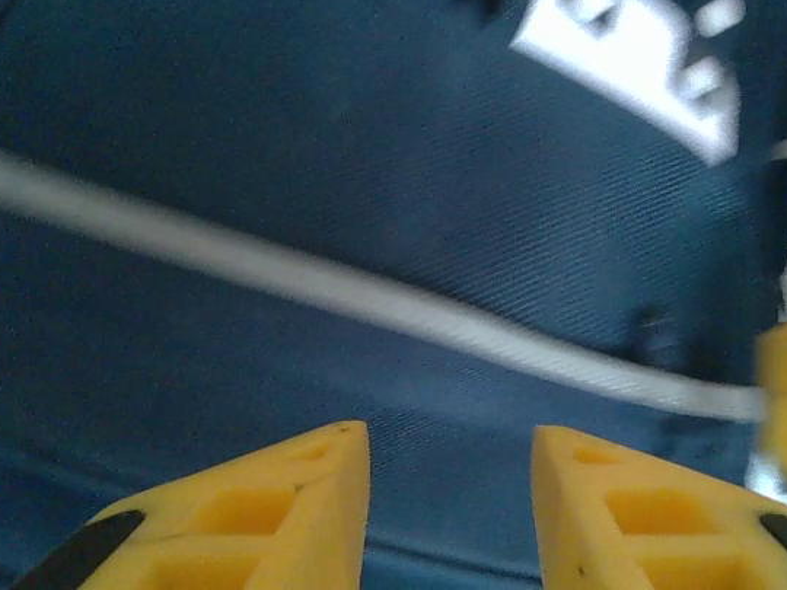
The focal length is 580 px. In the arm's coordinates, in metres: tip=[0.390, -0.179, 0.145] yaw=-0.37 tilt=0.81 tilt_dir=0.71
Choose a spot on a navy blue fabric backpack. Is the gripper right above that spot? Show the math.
Navy blue fabric backpack: pixel (404, 163)
Spot straight below the gripper: (333, 425)
Offset right in the picture: about 0.018 m
Offset up in the picture: about 0.076 m
Picture right, in the arm's axes = (cos(yaw), sin(yaw)) = (cos(-0.37), sin(-0.37)) = (0.932, -0.362)
Picture up, in the arm's axes = (-sin(yaw), cos(yaw)) = (0.362, 0.932)
Move = offset right * picture right + offset up * picture up = 0.018 * (0.932, -0.362) + 0.076 * (0.362, 0.932) = (0.044, 0.064) m
Goal = tip + move = (0.390, -0.179) + (0.044, 0.064) = (0.434, -0.115) m
Distance to move = sqrt(0.044^2 + 0.064^2) = 0.078 m
Lined up (within 0.02 m)? 0.078 >= 0.02, so no
